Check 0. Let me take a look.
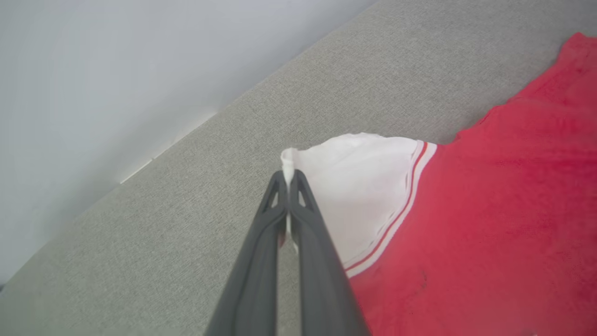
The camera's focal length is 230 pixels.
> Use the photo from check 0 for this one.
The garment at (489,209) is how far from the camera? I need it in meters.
0.203 m
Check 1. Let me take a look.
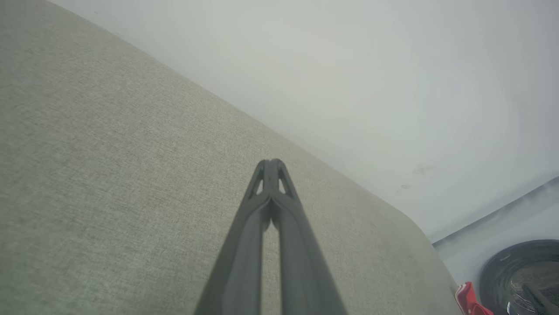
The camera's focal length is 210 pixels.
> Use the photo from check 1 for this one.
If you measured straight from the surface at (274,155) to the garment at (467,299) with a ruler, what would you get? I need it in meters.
0.513 m
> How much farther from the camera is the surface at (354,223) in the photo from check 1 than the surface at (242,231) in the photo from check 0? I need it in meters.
0.137 m
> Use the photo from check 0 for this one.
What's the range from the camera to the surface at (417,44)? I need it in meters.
0.286 m
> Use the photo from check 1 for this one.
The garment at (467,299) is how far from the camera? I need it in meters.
0.428 m
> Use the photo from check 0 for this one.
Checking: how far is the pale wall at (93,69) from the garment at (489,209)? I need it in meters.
0.493 m
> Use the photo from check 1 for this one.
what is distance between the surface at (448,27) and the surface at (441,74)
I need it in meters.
0.118 m
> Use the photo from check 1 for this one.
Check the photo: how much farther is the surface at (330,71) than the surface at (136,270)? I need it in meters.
0.426 m
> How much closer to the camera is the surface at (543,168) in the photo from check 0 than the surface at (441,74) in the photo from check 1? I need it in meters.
0.375 m
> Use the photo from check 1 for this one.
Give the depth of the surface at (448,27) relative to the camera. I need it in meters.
0.518 m
